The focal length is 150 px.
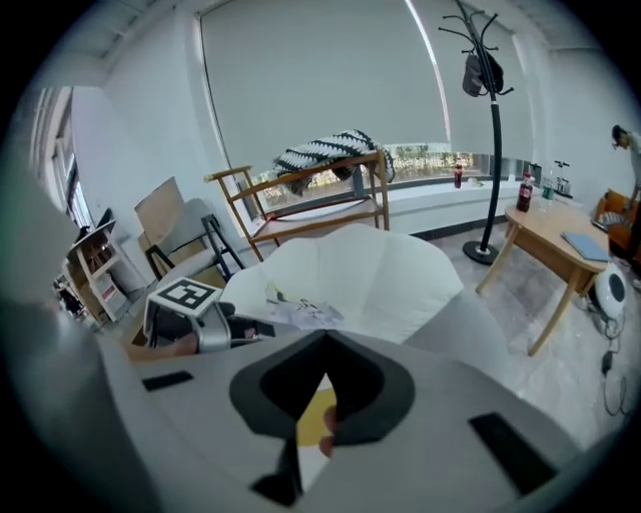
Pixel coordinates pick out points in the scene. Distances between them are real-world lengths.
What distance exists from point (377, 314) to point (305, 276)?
0.909 feet

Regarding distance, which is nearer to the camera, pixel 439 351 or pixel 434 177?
pixel 439 351

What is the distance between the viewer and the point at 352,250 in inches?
20.11

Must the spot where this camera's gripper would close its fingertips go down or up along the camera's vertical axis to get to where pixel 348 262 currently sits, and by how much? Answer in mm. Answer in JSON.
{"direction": "up", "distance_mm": 32}

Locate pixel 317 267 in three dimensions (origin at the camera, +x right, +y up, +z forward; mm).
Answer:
(-30, -41, 550)

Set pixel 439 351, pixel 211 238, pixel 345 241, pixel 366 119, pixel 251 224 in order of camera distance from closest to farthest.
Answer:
pixel 439 351, pixel 345 241, pixel 211 238, pixel 366 119, pixel 251 224

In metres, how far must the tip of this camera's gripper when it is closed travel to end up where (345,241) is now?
0.441

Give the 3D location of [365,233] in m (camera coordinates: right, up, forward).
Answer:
(0.134, 0.076, 0.508)

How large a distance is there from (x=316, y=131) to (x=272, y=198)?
25.76 inches

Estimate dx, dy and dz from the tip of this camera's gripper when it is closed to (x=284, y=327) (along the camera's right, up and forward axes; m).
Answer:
(-0.043, -0.034, 0.064)

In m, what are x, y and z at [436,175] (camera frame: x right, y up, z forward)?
(1.057, 0.770, 1.163)

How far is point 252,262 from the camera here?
1.143 meters

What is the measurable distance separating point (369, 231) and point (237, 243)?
0.980 m

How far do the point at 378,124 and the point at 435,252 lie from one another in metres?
1.040

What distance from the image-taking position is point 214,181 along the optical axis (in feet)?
2.641

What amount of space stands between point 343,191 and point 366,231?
840 millimetres

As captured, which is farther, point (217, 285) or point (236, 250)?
point (217, 285)

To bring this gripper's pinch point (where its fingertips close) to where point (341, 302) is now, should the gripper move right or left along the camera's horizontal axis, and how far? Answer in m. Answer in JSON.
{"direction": "right", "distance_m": 0.058}

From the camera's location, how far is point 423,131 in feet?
2.815

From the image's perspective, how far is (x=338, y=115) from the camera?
31.93 inches

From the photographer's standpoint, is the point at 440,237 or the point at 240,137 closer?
the point at 240,137

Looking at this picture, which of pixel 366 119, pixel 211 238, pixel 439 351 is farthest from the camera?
pixel 366 119

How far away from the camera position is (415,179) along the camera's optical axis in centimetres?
116.9

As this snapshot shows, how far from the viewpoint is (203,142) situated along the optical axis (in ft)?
2.185

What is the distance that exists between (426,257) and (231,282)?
0.679 meters

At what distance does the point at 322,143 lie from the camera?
0.464 m

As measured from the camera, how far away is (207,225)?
0.657 meters
